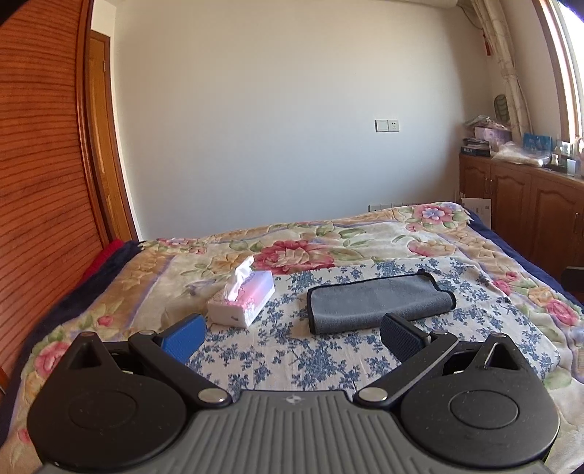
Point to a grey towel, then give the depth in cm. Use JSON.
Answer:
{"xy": [376, 301], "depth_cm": 50.7}

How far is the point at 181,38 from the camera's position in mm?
1239

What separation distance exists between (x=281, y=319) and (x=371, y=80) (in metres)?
1.573

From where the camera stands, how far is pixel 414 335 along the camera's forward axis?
102 millimetres

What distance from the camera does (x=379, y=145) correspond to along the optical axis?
1559 mm

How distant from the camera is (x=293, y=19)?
4.037 ft

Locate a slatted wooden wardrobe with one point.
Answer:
[40,164]

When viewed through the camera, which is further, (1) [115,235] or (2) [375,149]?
(2) [375,149]

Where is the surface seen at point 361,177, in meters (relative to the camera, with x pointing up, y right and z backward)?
(0.473, 0.418, -1.642)

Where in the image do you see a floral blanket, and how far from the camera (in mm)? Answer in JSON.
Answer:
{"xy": [420, 237], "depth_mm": 828}

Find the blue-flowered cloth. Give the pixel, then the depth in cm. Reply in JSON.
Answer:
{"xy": [292, 350], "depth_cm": 41.9}

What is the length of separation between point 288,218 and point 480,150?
4.423ft

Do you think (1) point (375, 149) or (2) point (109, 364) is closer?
(2) point (109, 364)

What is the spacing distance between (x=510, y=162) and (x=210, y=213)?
1843mm

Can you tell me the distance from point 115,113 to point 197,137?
27.02 inches

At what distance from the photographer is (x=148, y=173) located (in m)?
1.601

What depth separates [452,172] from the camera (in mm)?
1601

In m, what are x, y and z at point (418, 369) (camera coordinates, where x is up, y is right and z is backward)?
(-0.035, 0.037, -0.070)

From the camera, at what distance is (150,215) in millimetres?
1718

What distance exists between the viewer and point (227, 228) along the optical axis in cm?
176.9
